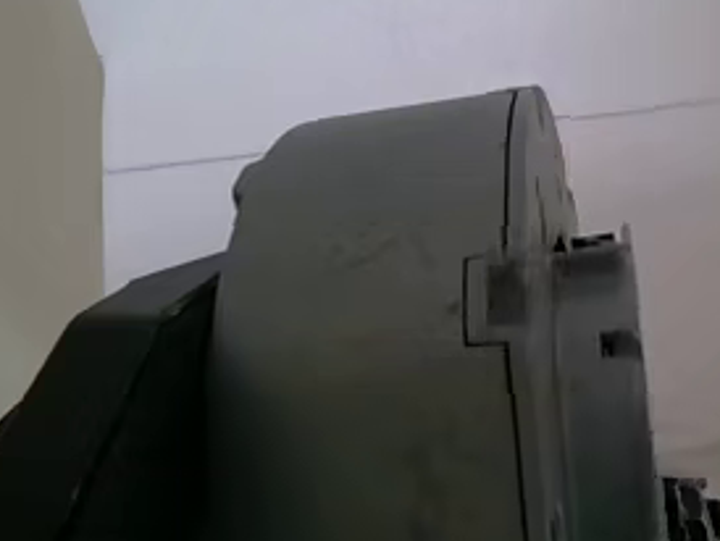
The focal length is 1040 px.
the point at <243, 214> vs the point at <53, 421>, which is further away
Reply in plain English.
It's the point at <243, 214>.
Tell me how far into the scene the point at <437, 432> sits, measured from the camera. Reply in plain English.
I'd say 3.2 inches.
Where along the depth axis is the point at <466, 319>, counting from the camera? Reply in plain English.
3.4 inches or so.
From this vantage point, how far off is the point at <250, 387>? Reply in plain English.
Around 3.5 inches.
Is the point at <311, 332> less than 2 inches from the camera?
no
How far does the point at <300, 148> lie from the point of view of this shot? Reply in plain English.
The depth is 4.2 inches.
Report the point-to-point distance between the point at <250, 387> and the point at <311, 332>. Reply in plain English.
Around 0.3 inches.
